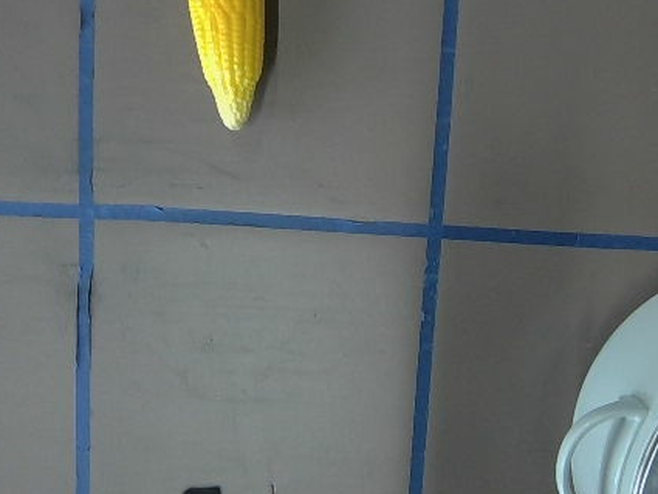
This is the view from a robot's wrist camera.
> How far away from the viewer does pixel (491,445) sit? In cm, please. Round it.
50 centimeters
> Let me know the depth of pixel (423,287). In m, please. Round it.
0.49 meters
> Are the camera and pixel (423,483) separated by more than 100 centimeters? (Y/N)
N
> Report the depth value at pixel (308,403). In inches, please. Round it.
20 inches
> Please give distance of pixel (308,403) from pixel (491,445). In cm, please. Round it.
13 centimeters
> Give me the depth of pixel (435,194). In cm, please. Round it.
48 centimeters
